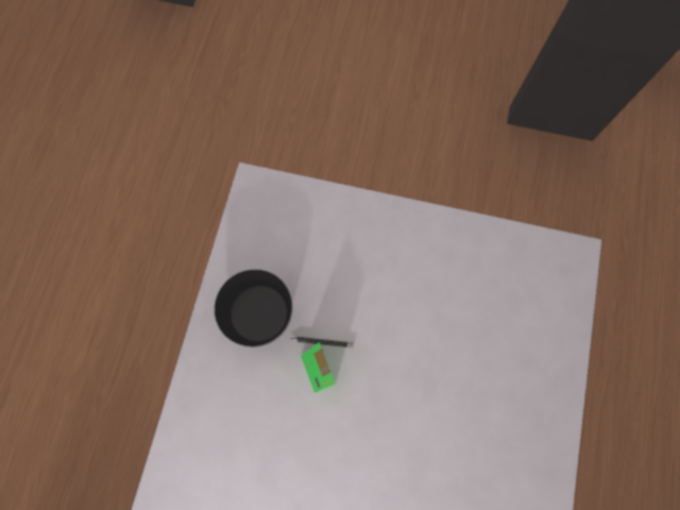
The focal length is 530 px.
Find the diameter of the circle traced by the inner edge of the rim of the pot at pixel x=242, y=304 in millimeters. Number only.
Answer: 167
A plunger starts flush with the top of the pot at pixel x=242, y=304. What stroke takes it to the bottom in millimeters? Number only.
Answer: 80
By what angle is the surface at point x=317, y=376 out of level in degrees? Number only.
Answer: 63
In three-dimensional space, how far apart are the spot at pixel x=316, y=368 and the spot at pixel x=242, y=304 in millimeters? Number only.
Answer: 231
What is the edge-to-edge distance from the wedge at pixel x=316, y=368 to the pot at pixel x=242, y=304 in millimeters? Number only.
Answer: 64
